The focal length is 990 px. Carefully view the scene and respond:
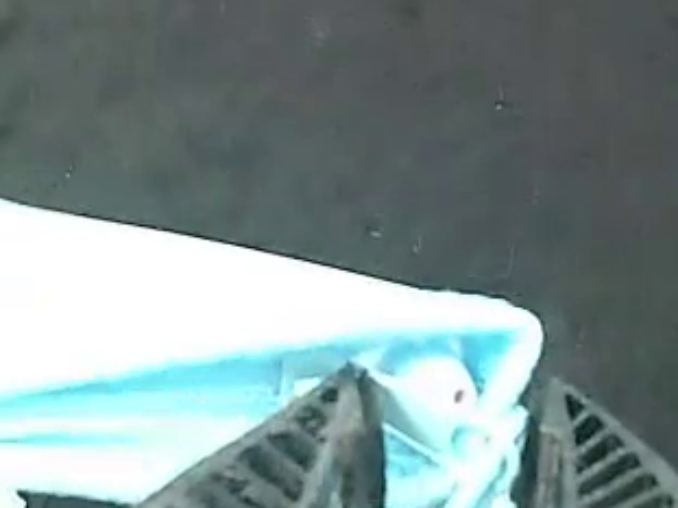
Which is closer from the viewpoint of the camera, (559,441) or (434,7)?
(559,441)

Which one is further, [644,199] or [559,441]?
[644,199]

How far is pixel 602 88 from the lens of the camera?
0.310 metres

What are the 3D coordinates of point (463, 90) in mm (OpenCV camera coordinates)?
(40, -52, 313)

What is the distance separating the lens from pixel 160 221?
31.8 centimetres

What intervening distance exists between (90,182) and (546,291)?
0.149 metres

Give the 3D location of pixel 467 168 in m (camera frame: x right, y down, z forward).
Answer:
(0.041, -0.027, 0.310)

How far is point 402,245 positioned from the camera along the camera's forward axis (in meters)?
0.310

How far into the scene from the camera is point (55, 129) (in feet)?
1.063

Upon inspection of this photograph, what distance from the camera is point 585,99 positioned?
12.19 inches

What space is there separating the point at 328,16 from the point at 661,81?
109 millimetres

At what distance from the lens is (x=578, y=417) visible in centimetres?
12.5

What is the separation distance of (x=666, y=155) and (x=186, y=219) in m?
0.153

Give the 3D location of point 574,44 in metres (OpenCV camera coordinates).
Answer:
(0.075, -0.067, 0.312)

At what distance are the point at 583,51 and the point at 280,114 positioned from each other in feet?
0.324

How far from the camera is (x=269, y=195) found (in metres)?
0.316

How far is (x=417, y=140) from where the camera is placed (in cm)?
31.2

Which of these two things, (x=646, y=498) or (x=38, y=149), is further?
(x=38, y=149)

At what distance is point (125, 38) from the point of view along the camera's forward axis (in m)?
0.325

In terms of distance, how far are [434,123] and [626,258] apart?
74 mm

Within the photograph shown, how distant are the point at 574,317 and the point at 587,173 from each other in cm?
4.6
